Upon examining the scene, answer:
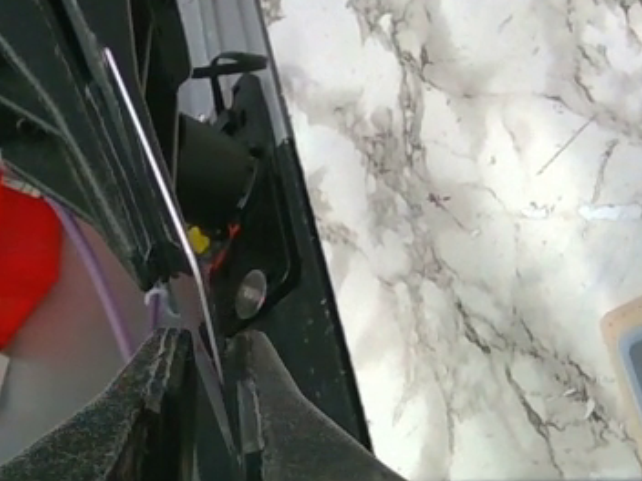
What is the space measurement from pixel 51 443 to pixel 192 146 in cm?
39.3

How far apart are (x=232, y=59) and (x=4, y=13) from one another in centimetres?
41.3

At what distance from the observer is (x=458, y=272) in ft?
1.128

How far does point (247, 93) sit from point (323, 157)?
0.420ft

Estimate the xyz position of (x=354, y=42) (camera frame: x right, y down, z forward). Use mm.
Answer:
(19, -118, 476)

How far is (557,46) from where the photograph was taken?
0.344 m

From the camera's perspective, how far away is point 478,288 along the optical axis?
1.088 ft

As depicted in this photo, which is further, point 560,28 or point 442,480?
point 560,28

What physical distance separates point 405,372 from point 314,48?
251 millimetres

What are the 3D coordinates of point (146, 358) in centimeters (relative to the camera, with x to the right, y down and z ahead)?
(-2.7, 1.8, 11.9)

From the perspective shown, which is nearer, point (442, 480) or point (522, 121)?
point (442, 480)

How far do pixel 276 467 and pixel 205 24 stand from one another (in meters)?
0.648

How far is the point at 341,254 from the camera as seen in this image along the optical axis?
0.415 metres

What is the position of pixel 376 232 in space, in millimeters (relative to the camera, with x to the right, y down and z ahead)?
(26, -4, 399)

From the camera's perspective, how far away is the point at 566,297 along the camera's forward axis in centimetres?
29.7

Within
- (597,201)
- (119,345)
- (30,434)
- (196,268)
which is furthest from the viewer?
(30,434)

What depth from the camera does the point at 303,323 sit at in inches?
16.67

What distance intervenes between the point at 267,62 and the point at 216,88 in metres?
0.041

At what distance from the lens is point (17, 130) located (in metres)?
0.205

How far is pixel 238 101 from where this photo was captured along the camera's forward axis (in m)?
0.569

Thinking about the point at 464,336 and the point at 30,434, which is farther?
the point at 30,434

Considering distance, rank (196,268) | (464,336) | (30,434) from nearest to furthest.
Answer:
(196,268), (464,336), (30,434)

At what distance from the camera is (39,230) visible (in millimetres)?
785
